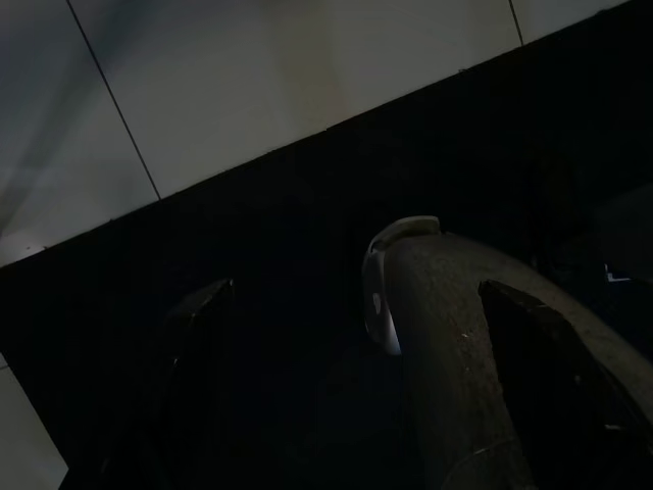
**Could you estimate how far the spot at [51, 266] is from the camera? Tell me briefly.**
The spot at [51, 266] sits about 0.514 m away.

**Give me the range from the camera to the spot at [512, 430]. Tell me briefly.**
I'd estimate 0.099 m.

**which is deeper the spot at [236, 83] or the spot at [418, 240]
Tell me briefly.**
The spot at [236, 83] is more distant.

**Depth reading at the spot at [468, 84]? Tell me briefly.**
Looks like 0.512 m.

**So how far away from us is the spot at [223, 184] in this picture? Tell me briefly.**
0.514 m, roughly.

